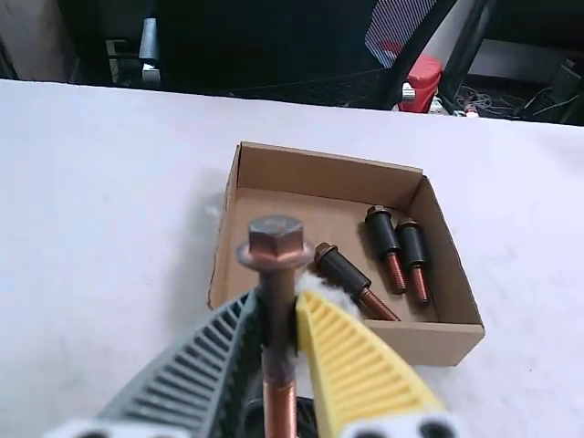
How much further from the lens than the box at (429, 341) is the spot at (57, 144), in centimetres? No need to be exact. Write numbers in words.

thirteen centimetres

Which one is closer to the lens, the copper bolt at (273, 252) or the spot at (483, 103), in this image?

the copper bolt at (273, 252)

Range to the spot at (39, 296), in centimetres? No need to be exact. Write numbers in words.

twenty-six centimetres

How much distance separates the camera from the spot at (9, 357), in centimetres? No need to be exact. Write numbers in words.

twenty-three centimetres

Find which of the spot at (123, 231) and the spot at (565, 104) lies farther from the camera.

the spot at (565, 104)

